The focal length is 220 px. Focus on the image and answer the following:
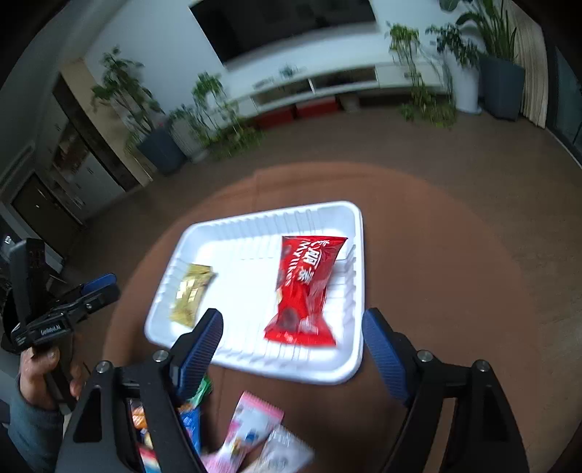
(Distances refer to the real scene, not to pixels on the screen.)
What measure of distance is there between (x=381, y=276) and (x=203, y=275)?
0.800 feet

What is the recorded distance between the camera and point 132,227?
1988 millimetres

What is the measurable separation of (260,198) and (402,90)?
1898 millimetres

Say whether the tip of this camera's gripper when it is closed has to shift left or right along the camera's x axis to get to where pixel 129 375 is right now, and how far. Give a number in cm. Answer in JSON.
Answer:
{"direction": "left", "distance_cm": 6.2}

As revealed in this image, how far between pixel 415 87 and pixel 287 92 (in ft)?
3.736

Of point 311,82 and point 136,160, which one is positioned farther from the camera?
point 136,160

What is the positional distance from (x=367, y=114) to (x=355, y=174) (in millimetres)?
1663

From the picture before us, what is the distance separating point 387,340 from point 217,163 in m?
2.179

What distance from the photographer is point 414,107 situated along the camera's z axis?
1.353 metres

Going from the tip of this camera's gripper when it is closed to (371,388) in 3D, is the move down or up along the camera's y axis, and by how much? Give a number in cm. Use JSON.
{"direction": "down", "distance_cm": 9.1}

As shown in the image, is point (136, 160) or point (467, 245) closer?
point (467, 245)

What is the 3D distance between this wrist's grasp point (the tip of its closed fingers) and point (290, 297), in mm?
86

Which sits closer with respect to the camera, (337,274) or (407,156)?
(337,274)

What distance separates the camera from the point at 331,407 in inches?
6.73

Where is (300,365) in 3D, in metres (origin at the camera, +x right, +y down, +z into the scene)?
(0.009, 0.110, 0.197)

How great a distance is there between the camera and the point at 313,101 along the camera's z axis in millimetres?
1639

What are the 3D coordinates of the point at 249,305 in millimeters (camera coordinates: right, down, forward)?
(-53, 67, 270)

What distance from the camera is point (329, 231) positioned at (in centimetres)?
29.0

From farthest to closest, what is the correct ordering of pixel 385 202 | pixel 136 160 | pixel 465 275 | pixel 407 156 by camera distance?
1. pixel 136 160
2. pixel 407 156
3. pixel 385 202
4. pixel 465 275

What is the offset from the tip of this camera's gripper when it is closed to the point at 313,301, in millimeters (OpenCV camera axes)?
(20, 12, 87)

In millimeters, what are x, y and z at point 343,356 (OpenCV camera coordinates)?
(49, 98, 190)

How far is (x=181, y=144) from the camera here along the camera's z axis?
203.2cm

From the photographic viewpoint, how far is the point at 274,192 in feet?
1.324

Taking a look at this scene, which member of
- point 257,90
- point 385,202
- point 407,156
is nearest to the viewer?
point 385,202

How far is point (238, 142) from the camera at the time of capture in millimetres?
1892

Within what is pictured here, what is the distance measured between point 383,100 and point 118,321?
2.230m

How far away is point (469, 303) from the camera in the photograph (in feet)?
0.592
